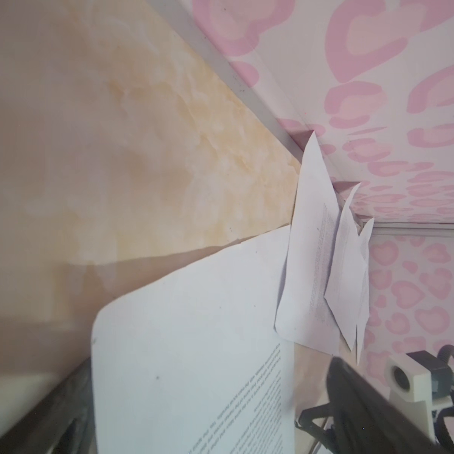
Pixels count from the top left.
**Question:** Cropping away the half of the image with the printed page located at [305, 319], which half would be kept, left or right?
[1] right
[2] left
**Answer:** [2]

**Question:** Would shoving the printed page leftward bring it closer to the middle of the picture?
[1] yes
[2] no
**Answer:** [1]

